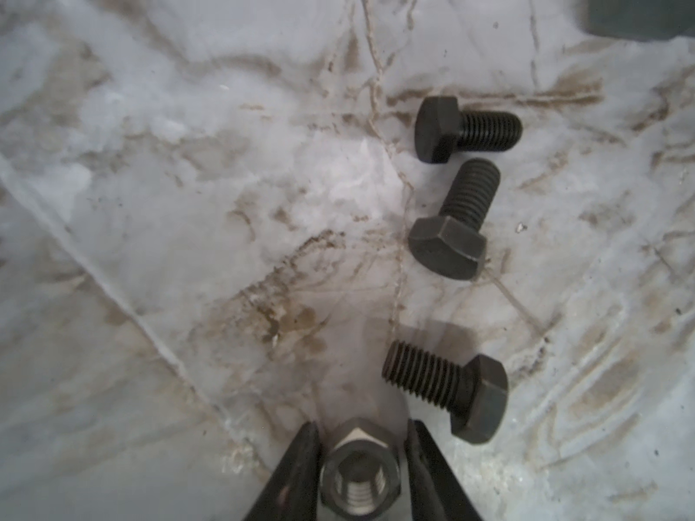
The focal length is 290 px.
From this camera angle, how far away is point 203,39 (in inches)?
4.01

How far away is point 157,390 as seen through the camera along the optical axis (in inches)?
3.75

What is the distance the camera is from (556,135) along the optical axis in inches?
4.00

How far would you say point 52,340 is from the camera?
0.096m

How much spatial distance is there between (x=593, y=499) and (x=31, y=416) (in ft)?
0.610

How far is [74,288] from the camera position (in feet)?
0.317

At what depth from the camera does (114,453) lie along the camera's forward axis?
94 mm

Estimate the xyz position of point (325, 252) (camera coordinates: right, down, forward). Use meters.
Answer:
(-0.007, -0.002, 0.098)

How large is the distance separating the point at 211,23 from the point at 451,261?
4.22 inches

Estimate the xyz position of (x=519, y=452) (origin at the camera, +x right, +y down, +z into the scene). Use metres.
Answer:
(0.059, 0.062, 0.095)

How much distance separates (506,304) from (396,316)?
0.127 feet

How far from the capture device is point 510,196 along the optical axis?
10.0cm

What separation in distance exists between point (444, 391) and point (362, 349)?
0.028 m

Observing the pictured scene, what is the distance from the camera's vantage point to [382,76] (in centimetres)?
10.2
